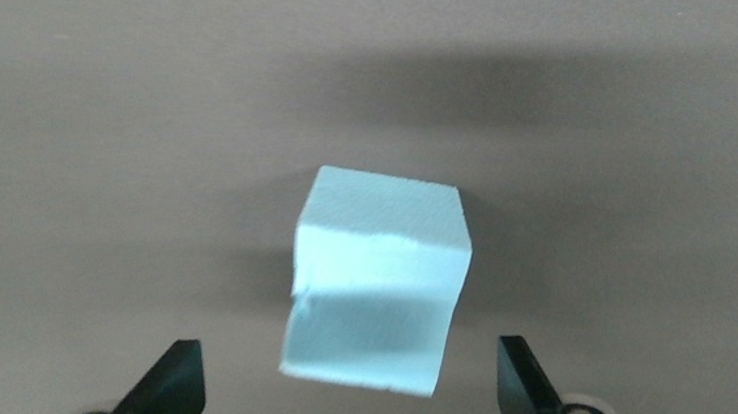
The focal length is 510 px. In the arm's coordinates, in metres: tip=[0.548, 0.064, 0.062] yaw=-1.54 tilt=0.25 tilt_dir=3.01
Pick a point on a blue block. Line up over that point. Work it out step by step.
Blue block: pixel (378, 278)
Spot straight below the gripper: (352, 368)
Error right in the image ≈ 0.009 m
Error up in the image ≈ 0.032 m
Image right, in the arm's axes = (cos(yaw), sin(yaw)) = (cos(-1.54), sin(-1.54)) = (0.031, -1.000)
Image up, in the arm's axes = (-sin(yaw), cos(yaw)) = (1.000, 0.031)
Move = error right * image right + error up * image up = 0.009 * (0.031, -1.000) + 0.032 * (1.000, 0.031) = (0.032, -0.008) m
Target = tip + move = (0.548, 0.064) + (0.032, -0.008) = (0.580, 0.056) m
Length of the move = sqrt(0.032^2 + (-0.008)^2) = 0.033 m
Lined up to begin with (within 0.02 m)? 0.033 >= 0.02, so no
